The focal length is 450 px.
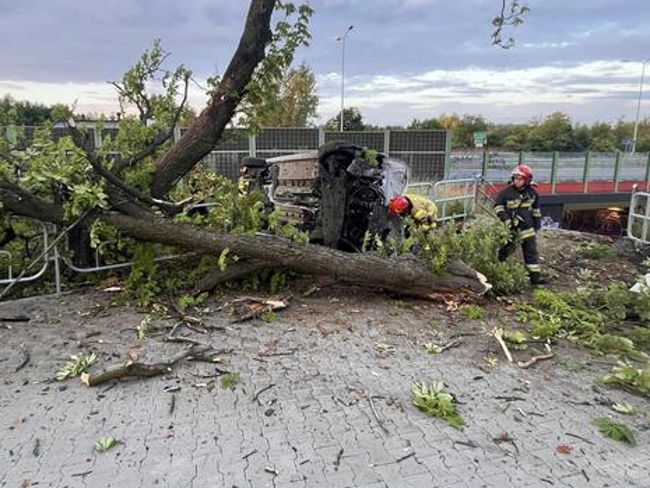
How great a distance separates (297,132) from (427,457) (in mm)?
14677

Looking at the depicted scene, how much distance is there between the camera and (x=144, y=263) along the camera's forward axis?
494 cm

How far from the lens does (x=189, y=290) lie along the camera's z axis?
503 cm

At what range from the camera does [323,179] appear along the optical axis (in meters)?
5.79

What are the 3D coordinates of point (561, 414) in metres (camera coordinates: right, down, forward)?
(1.49, 1.07, 3.07)

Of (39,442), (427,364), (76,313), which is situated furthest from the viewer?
(76,313)

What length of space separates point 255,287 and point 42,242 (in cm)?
254

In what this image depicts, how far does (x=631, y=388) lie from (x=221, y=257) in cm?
353

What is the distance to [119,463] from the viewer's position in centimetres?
241

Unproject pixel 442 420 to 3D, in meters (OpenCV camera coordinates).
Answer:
(0.71, 1.07, 2.93)

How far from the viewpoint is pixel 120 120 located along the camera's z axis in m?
5.58

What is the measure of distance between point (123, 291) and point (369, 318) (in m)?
2.68

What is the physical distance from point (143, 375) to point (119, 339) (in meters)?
0.78

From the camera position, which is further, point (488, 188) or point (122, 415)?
point (488, 188)

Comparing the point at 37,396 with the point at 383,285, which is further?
the point at 383,285

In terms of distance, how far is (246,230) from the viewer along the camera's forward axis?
16.7 feet

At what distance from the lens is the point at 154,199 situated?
16.7ft

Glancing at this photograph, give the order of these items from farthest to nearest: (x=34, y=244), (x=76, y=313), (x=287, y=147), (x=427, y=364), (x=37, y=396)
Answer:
(x=287, y=147) > (x=34, y=244) > (x=76, y=313) > (x=427, y=364) > (x=37, y=396)

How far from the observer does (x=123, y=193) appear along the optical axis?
189 inches

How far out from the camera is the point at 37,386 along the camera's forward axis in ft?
10.3

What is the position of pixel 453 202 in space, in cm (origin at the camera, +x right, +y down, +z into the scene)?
(302, -102, 1081)

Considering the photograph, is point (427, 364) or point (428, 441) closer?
point (428, 441)

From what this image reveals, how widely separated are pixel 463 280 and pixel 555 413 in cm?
212
